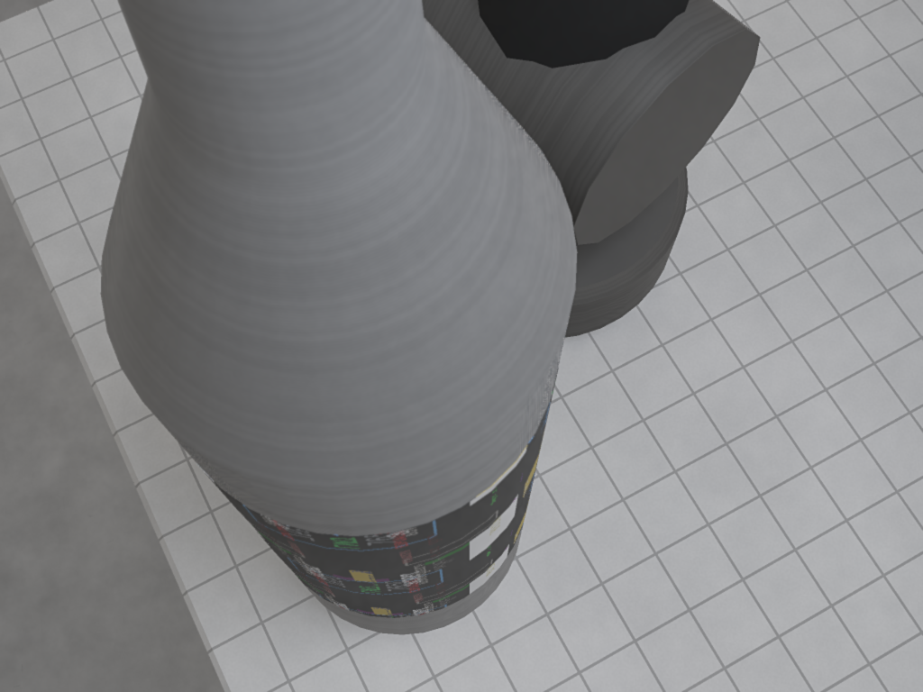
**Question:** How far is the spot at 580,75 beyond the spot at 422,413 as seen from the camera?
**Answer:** approximately 4.2 in

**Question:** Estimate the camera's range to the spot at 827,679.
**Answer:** approximately 12.9 in

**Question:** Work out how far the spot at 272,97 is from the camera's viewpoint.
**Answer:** approximately 4.2 in

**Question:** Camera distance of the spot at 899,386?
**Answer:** approximately 14.2 in

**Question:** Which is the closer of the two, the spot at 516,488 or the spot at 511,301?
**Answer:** the spot at 511,301

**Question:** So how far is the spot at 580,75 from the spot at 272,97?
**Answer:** approximately 6.4 in

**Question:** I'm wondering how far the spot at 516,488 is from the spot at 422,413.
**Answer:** approximately 3.0 in

